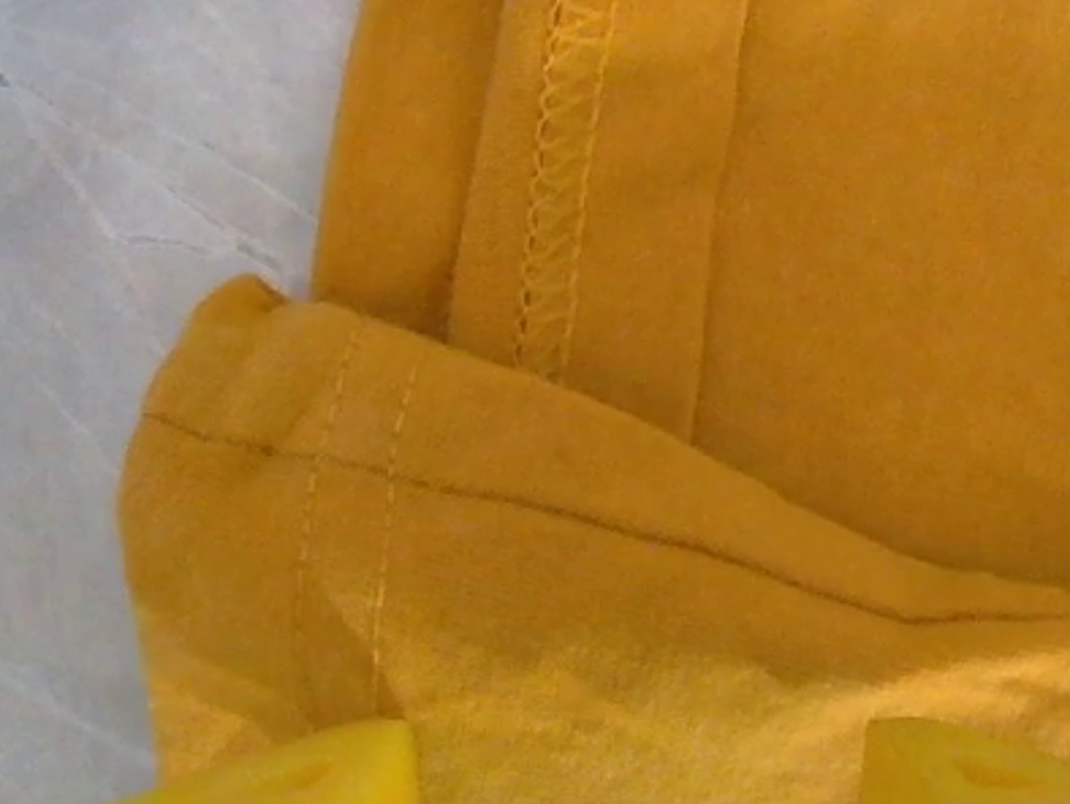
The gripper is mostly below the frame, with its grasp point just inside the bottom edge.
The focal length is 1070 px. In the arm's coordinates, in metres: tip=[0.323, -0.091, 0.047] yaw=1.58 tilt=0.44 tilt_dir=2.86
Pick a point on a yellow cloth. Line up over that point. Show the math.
Yellow cloth: pixel (908, 145)
Spot straight below the gripper: (634, 760)
Gap right in the image ≈ 0.034 m
Gap up in the image ≈ 0.059 m
Image right, in the arm's axes = (cos(yaw), sin(yaw)) = (cos(1.58), sin(1.58)) = (-0.009, 1.000)
Image up, in the arm's axes = (-sin(yaw), cos(yaw)) = (-1.000, -0.009)
Move = gap right × image right + gap up × image up = 0.034 × (-0.009, 1.000) + 0.059 × (-1.000, -0.009) = (-0.059, 0.033) m
New position = tip + move = (0.323, -0.091) + (-0.059, 0.033) = (0.264, -0.058) m
Distance to move = √((-0.059)² + 0.033²) = 0.068 m
Lined up to begin with (within 0.02 m)? 0.068 ≥ 0.02, so no
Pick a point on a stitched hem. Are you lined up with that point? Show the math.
Stitched hem: pixel (582, 85)
Spot straight below the gripper: (634, 760)
Gap right in the image ≈ -0.003 m
Gap up in the image ≈ 0.063 m
Image right, in the arm's axes = (cos(yaw), sin(yaw)) = (cos(1.58), sin(1.58)) = (-0.009, 1.000)
Image up, in the arm's axes = (-sin(yaw), cos(yaw)) = (-1.000, -0.009)
Move = gap right × image right + gap up × image up = -0.003 × (-0.009, 1.000) + 0.063 × (-1.000, -0.009) = (-0.063, -0.004) m
New position = tip + move = (0.323, -0.091) + (-0.063, -0.004) = (0.260, -0.095) m
Distance to move = √((-0.063)² + (-0.004)²) = 0.063 m
Lined up (within 0.02 m)? 0.063 ≥ 0.02, so no
